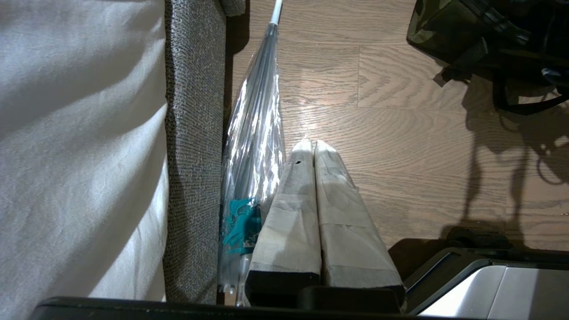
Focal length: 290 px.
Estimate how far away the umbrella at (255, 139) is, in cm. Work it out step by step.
Real size ≈ 50.4 cm
Opposite edges: (225, 291), (276, 42)
Apparent size = √((276 - 225)² + (291 - 42)²) = 254 px
Depth = focal length × real size / apparent size = 290 × 50.4 / 254 = 57.5 cm
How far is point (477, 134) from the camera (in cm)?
60.0
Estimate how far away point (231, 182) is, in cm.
53.2
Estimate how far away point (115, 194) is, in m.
0.20
